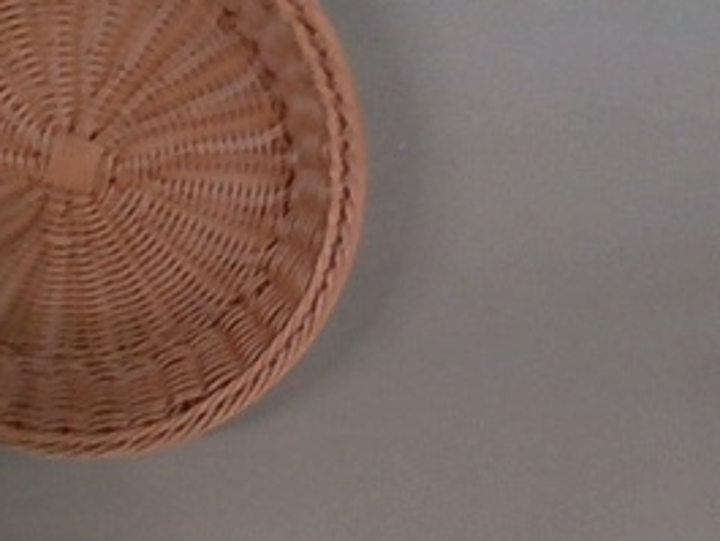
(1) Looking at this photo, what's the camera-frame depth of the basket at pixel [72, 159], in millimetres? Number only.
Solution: 541
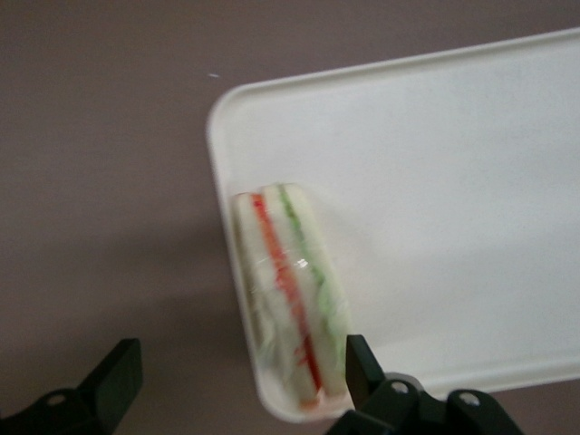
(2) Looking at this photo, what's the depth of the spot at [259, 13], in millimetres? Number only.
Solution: 254
